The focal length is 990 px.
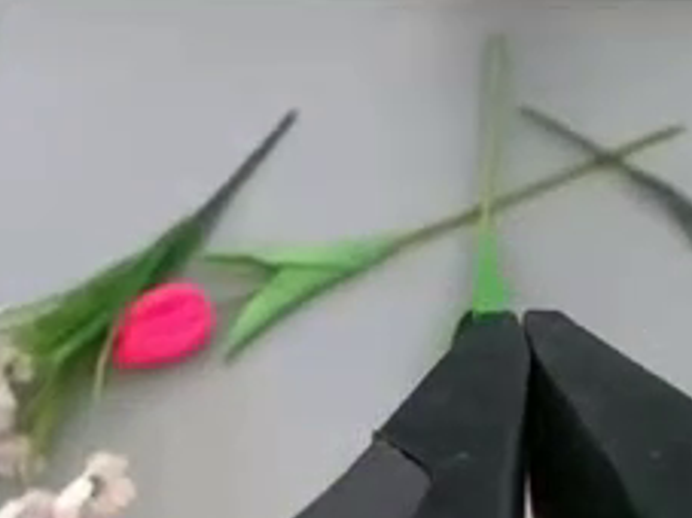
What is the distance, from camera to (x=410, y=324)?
18.93 inches

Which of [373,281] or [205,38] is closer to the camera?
[373,281]

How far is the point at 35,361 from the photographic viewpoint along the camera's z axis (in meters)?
0.456

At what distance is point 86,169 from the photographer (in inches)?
22.90

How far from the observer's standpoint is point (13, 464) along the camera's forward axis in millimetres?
443

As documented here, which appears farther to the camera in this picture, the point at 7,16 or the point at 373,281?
the point at 7,16

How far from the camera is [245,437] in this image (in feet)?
1.463

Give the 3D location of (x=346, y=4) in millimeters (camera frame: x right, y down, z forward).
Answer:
(1, -177, 681)

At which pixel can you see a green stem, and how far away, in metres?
(489, 166), 0.553 metres

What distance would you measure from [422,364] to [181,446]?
11.4 cm

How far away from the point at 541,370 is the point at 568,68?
1.805ft

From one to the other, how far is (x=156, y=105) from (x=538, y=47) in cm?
24.5

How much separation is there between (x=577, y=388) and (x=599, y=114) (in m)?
0.519

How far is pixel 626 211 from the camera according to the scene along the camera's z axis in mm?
521

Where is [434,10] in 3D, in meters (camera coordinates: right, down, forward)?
(0.061, -0.170, 0.666)

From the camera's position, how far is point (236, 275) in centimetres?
51.2

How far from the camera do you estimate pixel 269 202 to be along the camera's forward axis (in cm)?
54.8

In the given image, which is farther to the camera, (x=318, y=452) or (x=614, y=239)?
(x=614, y=239)
